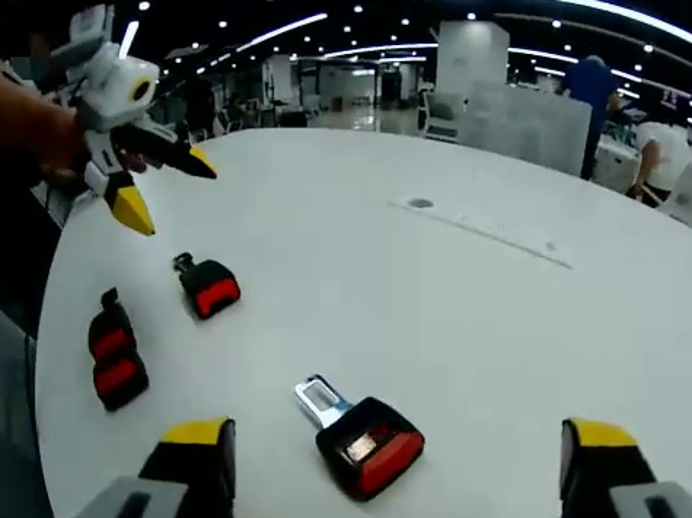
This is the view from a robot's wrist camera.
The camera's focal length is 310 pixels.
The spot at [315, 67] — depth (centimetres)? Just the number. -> 569.4
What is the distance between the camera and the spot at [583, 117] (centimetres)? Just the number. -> 66.8
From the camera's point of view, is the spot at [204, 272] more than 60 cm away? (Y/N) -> N.
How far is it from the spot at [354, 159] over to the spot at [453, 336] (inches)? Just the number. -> 24.9
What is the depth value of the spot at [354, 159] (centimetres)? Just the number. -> 77.5
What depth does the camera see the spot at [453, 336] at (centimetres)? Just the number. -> 23.8
